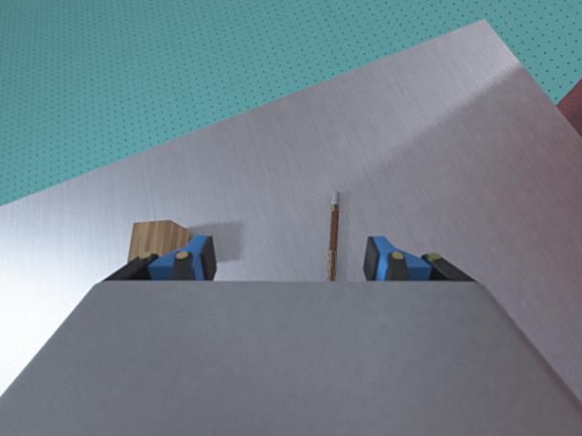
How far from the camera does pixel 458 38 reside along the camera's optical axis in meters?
0.31

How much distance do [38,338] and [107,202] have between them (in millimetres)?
147

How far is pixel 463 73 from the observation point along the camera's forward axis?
298 millimetres

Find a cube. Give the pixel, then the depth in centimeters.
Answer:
(157, 237), 26.1 centimeters

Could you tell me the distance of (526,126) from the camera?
268mm

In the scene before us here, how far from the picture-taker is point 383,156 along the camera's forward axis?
0.28 metres

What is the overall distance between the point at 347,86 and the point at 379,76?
0.115ft

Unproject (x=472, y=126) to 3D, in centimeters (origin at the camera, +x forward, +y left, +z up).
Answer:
(27.8, -17.1, 8.6)

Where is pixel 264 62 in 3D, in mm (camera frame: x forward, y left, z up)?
(1482, 131, 777)

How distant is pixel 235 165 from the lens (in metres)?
0.31

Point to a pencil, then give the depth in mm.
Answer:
(333,236), 263 mm

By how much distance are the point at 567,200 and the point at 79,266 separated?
0.46 m

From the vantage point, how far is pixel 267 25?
1.56 metres

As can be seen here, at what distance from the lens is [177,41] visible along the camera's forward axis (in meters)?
1.66

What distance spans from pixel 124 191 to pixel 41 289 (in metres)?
0.13

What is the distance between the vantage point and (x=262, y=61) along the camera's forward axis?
148.6cm
